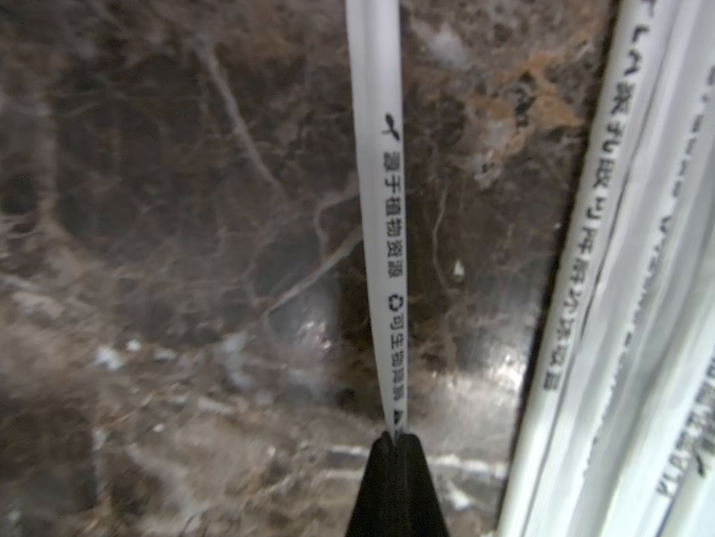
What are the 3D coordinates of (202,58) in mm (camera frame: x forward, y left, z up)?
(86, 38, 49)

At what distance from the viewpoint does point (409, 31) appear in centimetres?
7.6

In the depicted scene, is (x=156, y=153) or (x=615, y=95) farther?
(x=156, y=153)

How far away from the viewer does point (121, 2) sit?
85 mm

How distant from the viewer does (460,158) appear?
8.1cm

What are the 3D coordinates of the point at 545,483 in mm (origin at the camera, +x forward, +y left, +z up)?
(101, -60, -64)

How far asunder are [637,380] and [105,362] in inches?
6.44

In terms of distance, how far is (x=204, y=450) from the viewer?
4.78 inches

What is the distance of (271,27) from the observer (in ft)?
0.27

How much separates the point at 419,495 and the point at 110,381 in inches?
4.21

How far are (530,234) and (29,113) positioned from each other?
0.450 ft

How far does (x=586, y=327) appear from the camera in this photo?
0.283 ft

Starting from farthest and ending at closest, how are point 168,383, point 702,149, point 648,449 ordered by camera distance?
point 168,383, point 648,449, point 702,149

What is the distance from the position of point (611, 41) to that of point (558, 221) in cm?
3.9

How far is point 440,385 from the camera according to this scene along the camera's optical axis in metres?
0.10

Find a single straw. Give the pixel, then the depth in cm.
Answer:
(379, 206), 8.6 cm

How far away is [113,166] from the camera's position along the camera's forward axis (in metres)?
0.10

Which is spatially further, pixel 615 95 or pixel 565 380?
pixel 565 380
